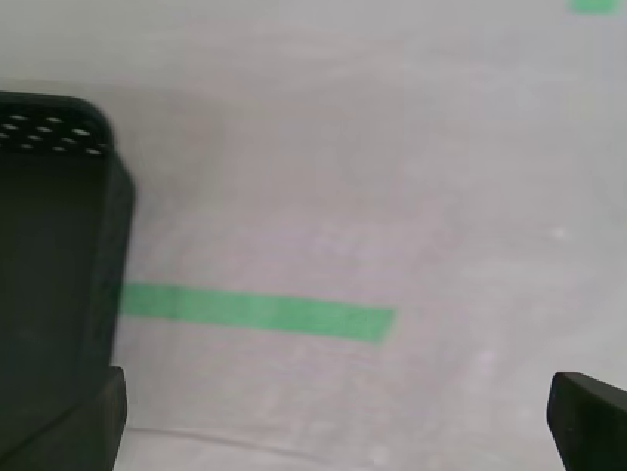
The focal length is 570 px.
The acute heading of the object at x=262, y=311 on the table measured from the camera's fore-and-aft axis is 88°.
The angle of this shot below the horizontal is 74°.
